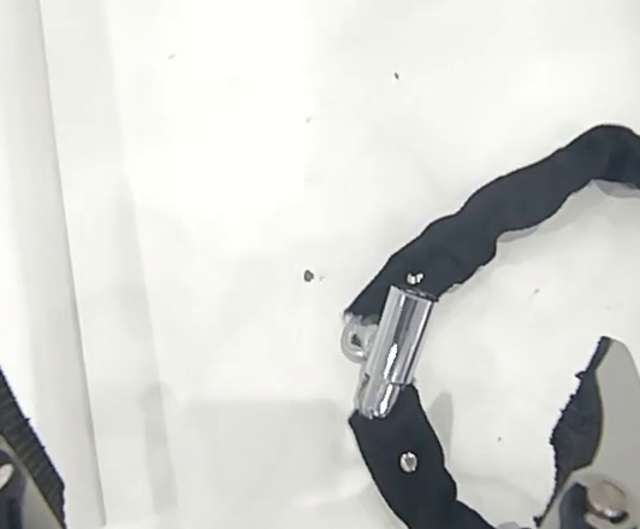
which one closer to camera, the short lock cylinder @ (391, 350) or pixel (193, 306)?
[A] the short lock cylinder @ (391, 350) [B] pixel (193, 306)
=> A
which one closer to camera, pixel (568, 256) or pixel (440, 448)?
[A] pixel (568, 256) [B] pixel (440, 448)
=> B
which one closer to camera, pixel (113, 441) or pixel (490, 106)?
[A] pixel (490, 106) [B] pixel (113, 441)
=> B
How far would I have to move to get from the short lock cylinder @ (391, 350) to pixel (113, 441) in a straight line?
[A] 21.8 centimeters [B] 12.7 centimeters
=> B
What depth would a depth sensor at the camera report for pixel (313, 433)?
[A] 23.8 centimeters [B] 45.6 centimeters
=> A
